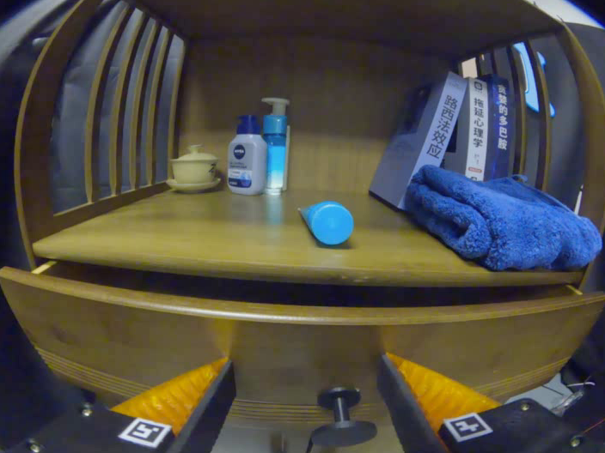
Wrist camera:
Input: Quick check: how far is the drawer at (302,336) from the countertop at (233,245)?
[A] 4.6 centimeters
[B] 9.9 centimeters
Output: B
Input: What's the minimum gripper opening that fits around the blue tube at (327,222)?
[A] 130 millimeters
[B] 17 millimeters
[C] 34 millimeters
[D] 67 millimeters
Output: C
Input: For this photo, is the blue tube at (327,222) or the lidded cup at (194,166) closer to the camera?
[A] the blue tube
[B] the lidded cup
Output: A
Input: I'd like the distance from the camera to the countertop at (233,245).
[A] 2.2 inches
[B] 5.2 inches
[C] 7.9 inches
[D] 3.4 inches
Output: C
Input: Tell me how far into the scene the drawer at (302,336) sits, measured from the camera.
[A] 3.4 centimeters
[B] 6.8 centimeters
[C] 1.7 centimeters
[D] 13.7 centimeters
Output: D
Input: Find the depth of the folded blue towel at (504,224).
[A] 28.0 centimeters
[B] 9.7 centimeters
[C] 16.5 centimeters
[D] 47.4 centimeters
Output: C
